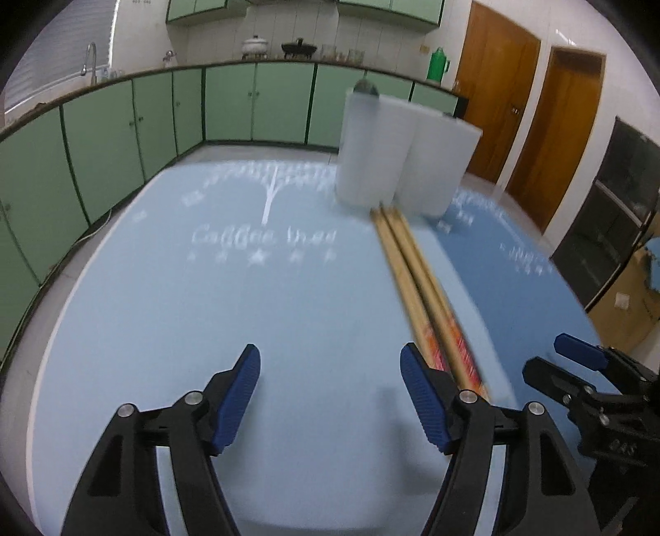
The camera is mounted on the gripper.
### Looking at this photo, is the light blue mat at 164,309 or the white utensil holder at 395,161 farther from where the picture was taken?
white utensil holder

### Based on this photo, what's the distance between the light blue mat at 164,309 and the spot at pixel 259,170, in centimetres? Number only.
23.0

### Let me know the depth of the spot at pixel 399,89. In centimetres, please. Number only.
142.7

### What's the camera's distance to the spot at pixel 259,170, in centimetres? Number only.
30.4

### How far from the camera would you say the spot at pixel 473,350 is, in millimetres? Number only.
158

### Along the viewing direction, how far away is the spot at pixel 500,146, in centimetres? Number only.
201.1

